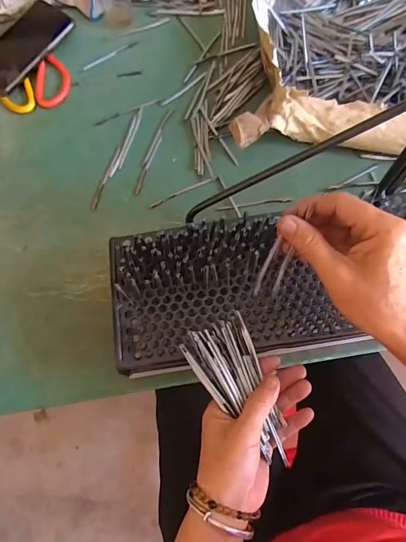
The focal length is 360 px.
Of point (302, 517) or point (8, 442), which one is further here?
point (8, 442)

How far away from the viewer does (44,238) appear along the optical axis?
0.500m

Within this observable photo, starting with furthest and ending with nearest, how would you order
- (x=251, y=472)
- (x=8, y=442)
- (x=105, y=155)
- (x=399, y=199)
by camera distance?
1. (x=8, y=442)
2. (x=105, y=155)
3. (x=399, y=199)
4. (x=251, y=472)

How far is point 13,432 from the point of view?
39.39 inches

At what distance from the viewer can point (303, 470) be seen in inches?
15.92

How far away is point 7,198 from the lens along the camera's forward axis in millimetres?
526

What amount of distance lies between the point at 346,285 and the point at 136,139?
0.403 metres

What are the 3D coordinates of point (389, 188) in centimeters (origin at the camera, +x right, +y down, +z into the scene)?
(19.7, -8.5, 38.2)

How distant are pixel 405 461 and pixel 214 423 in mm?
266

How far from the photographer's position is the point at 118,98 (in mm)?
574

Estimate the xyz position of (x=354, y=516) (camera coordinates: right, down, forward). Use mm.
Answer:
(163, 264, 358)

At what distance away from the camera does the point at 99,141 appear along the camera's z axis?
1.808 feet

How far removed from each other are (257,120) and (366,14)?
0.280m

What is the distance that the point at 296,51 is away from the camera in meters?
0.538

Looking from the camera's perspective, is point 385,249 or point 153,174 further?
point 153,174

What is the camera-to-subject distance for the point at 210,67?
57.3cm

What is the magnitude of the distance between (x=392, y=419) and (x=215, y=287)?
0.944ft

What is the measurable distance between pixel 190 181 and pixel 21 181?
0.785 feet

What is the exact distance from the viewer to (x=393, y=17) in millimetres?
559

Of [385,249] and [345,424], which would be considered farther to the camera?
[345,424]

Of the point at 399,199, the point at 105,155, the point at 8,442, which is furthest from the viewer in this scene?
the point at 8,442

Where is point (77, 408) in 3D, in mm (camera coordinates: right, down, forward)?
(-356, 394, 1003)

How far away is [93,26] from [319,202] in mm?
541
